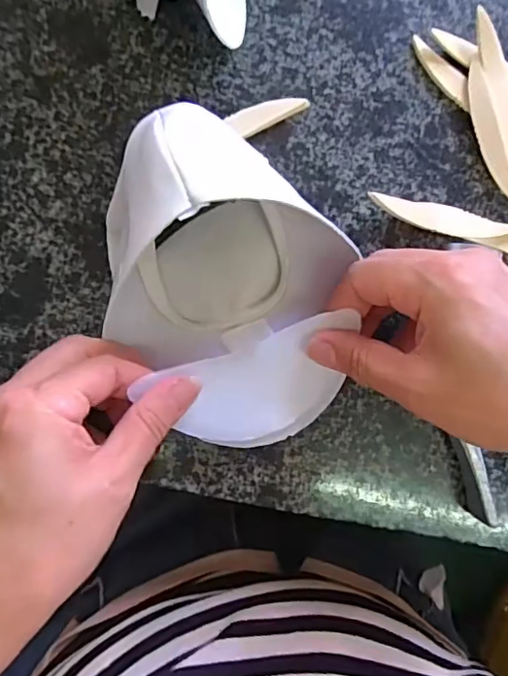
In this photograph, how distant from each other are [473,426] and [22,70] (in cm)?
27.7

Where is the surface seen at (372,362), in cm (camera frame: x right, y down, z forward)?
(5.2, 1.1, 24.9)

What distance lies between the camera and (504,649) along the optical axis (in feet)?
3.071

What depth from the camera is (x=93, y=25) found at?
0.299 meters

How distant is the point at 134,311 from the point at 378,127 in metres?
0.163

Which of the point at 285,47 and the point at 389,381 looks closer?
the point at 389,381

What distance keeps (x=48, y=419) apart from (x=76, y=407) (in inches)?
0.55

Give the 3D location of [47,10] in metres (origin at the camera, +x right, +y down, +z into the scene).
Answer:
(-0.106, -0.168, 0.298)

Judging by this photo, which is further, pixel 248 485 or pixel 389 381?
pixel 248 485

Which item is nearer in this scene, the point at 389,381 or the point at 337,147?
the point at 389,381

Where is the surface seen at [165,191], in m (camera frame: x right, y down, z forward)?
(-0.034, -0.057, 0.226)

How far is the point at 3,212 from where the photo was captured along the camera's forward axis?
0.297 meters

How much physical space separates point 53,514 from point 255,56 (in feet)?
0.798

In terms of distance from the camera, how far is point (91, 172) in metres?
0.300

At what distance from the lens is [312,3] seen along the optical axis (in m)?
0.305

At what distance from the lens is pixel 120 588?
1.271 feet

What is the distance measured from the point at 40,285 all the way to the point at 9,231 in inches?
1.23

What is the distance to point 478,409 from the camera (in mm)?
219

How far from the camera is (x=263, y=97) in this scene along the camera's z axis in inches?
11.99

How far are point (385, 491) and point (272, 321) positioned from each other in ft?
0.364

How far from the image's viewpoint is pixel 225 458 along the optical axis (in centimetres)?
30.4
